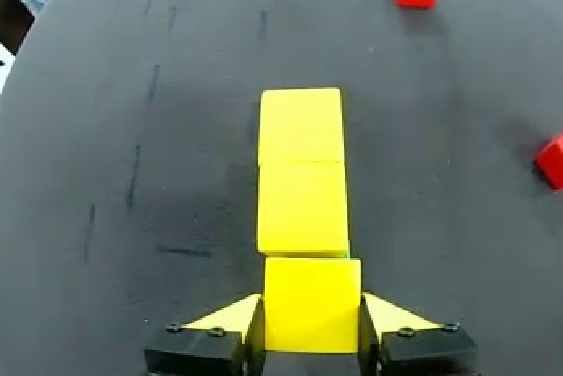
A gripper closing on the plain yellow cube @ [300, 121] needs an opening of about 1.2in.
